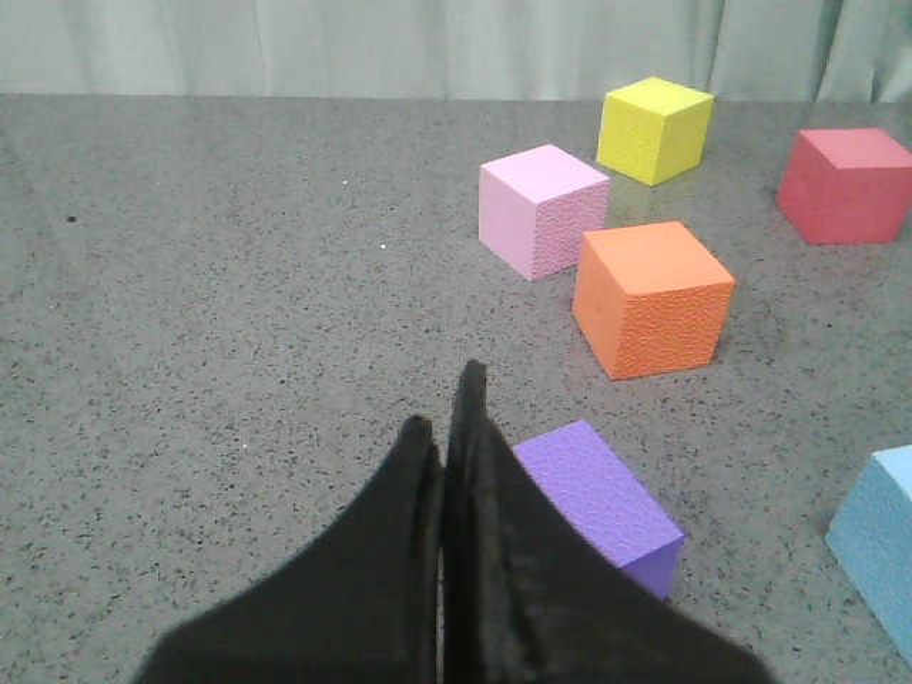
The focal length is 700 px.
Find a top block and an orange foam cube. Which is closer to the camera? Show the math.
Top block: at (653, 117), depth ≈ 53.2 cm
Orange foam cube: at (653, 292), depth ≈ 34.9 cm
Compare the depths: 34.9 < 53.2
Closer: orange foam cube
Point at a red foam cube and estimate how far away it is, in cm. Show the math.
Position in the image: (847, 181)
Endpoints: (844, 130), (844, 242)
Size in pixels = 242 − 130 = 112 px
Actual size ≈ 7.9 cm
Distance from the camera = focal length × actual size / size in pixels = 700 × 7.9 / 112 = 49.4 cm
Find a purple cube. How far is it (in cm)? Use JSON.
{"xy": [587, 483], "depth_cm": 25.7}
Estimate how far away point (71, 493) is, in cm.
32.6
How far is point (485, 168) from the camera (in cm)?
45.9
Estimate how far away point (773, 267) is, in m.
0.472
